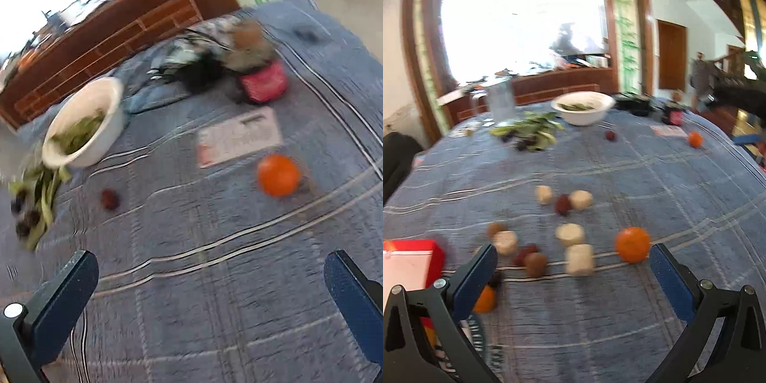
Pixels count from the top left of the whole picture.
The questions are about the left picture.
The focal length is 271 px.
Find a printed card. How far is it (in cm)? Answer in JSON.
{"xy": [239, 138], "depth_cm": 26.9}
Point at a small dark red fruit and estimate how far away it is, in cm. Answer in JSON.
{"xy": [110, 199], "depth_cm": 28.1}
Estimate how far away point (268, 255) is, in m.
0.192
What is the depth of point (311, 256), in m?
0.177
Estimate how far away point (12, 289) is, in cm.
28.4
